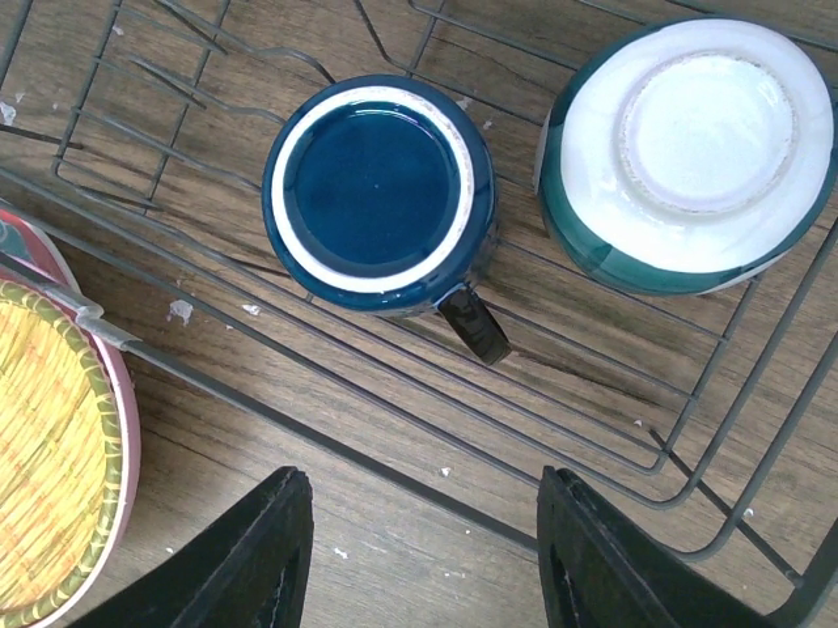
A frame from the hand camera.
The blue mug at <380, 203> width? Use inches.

Roughly 3.1 in.

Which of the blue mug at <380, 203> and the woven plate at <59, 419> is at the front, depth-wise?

I'd say the blue mug.

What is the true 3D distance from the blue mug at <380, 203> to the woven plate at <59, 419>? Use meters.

That's roughly 0.212 m.

